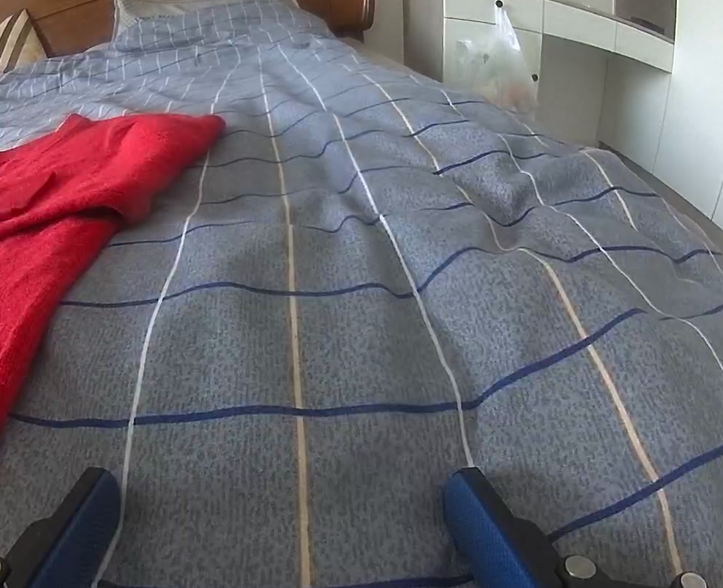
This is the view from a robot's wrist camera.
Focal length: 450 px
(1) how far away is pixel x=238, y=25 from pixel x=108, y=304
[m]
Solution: ~1.347 m
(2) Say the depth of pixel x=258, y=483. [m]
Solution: Looks like 0.097 m.
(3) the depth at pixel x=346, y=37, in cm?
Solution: 156.2 cm, roughly.
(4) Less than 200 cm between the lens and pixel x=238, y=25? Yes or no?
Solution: Yes
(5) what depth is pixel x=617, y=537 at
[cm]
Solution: 8.1 cm from the camera.
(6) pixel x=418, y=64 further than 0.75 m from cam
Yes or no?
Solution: Yes
